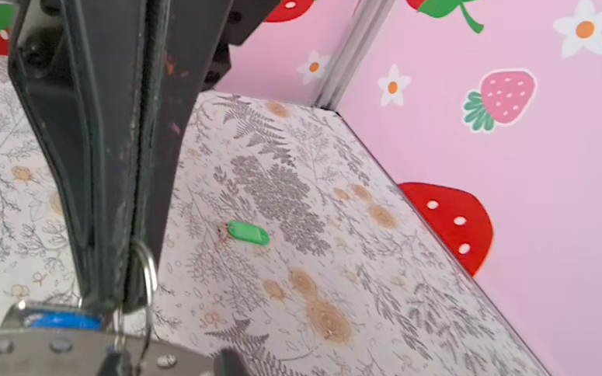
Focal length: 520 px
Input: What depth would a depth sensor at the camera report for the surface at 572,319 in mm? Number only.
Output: 669
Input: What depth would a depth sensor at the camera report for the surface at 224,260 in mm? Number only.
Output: 527
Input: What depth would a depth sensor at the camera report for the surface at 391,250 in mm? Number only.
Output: 680
